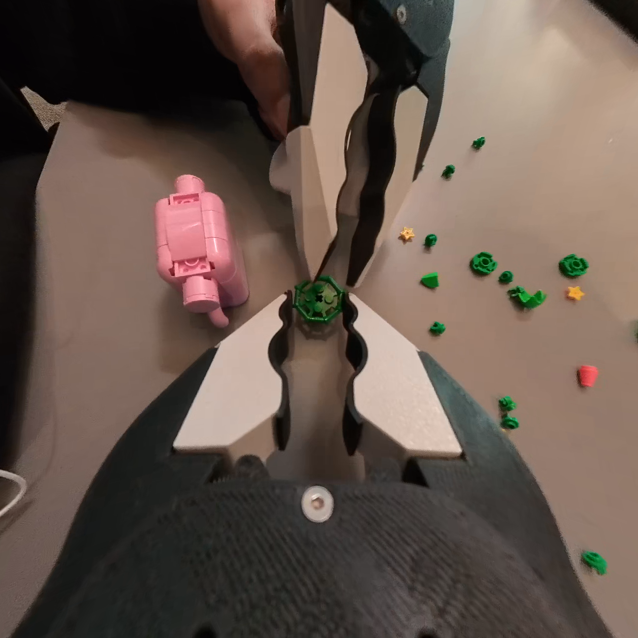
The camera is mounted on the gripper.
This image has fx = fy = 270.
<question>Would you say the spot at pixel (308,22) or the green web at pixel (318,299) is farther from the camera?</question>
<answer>green web at pixel (318,299)</answer>
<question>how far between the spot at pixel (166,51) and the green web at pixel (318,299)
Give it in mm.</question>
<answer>221</answer>
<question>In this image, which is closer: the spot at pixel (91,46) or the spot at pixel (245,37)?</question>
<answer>spot at pixel (245,37)</answer>
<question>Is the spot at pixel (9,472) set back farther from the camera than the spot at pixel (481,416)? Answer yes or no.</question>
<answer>yes</answer>
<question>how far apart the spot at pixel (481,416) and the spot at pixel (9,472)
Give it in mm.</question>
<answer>210</answer>
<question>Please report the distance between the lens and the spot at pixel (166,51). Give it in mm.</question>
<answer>196</answer>
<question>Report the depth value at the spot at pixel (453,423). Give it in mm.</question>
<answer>69</answer>
